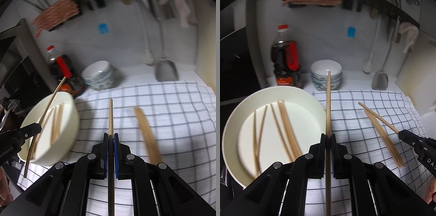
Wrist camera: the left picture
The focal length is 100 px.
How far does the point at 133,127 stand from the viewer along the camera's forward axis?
0.868 feet

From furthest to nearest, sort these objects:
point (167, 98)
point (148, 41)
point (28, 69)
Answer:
point (28, 69) → point (148, 41) → point (167, 98)

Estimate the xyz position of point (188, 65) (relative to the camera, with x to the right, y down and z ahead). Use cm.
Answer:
(36.8, -20.4, 33.7)

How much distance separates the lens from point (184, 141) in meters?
0.19

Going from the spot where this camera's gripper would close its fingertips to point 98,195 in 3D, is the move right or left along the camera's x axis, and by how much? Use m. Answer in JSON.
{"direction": "left", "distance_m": 0.027}

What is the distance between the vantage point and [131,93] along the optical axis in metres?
0.34

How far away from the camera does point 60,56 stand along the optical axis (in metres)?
0.34

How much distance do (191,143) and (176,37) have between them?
0.39 meters

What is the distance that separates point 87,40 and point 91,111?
0.954 feet

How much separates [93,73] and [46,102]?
0.791ft

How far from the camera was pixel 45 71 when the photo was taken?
0.42 meters

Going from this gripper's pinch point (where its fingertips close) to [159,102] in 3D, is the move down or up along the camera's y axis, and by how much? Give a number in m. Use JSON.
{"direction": "up", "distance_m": 0.064}

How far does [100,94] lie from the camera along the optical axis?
378 millimetres

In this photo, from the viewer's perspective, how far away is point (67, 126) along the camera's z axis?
23.8 centimetres

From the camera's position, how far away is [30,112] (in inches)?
14.24

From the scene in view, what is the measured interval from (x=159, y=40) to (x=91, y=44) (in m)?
0.28

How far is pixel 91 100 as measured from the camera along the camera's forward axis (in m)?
0.38

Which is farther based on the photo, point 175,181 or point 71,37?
point 71,37

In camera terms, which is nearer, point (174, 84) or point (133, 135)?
point (133, 135)

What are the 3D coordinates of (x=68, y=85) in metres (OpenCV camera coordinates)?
(-0.162, -0.096, 0.397)

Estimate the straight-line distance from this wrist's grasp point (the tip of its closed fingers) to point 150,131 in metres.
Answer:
0.15

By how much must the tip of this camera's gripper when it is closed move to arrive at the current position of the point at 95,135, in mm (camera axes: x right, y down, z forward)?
(-39, 34, 156)

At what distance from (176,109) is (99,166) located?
28.3 cm

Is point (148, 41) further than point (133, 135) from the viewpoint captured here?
Yes

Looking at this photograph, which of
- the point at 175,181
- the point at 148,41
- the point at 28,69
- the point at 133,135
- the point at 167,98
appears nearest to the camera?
the point at 175,181

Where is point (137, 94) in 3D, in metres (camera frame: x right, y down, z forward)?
(0.099, -0.047, 0.329)

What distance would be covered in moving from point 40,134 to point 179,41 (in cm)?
66.7
